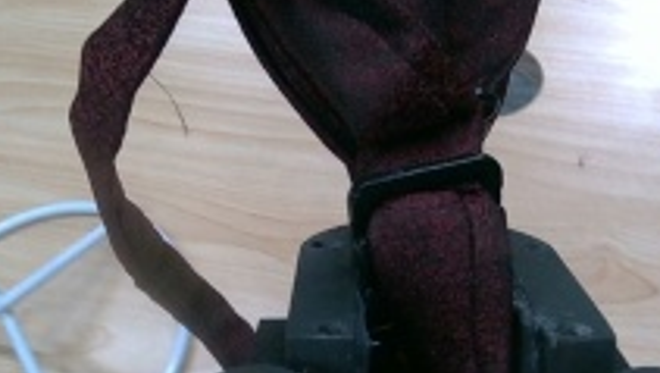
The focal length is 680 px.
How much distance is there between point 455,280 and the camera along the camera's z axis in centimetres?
7.9

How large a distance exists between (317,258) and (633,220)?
0.214 meters

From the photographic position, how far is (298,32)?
86mm

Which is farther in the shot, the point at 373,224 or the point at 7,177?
the point at 7,177

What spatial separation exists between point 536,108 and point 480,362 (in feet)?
0.828

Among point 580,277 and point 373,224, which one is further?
point 580,277

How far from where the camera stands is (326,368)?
0.074 metres

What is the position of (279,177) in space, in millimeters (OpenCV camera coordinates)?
(-22, -4, 316)

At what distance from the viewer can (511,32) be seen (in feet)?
0.293

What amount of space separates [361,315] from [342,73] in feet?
0.097

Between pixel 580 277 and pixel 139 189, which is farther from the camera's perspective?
pixel 139 189

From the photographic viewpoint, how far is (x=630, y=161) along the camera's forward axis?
286 millimetres

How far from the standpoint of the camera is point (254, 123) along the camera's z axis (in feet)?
1.102

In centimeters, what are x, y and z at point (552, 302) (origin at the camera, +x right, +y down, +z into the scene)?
(2.7, 1.4, 8.0)

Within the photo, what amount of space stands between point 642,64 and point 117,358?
10.50 inches

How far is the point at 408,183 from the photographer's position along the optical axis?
8.5cm

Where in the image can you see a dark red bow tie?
(417, 64)

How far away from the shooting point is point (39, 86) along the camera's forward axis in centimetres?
38.2
